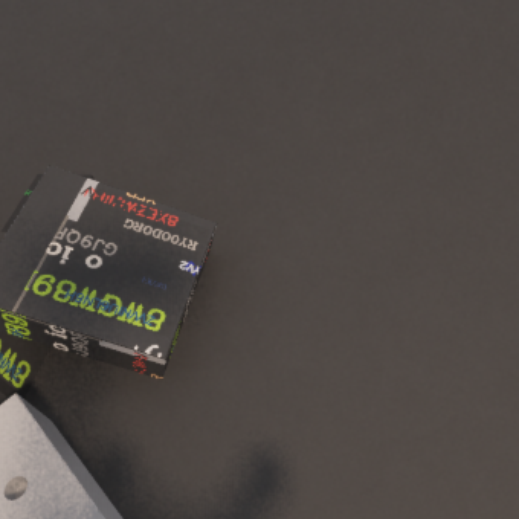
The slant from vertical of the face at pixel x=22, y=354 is 0 degrees.
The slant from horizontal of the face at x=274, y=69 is 0 degrees.
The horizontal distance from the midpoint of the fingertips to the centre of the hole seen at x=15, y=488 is 12.0 centimeters.
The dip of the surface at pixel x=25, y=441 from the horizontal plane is 0 degrees.
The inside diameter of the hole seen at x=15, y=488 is 0.9 centimeters.
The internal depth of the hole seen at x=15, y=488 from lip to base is 0.7 centimeters.
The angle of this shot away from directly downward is 42 degrees.
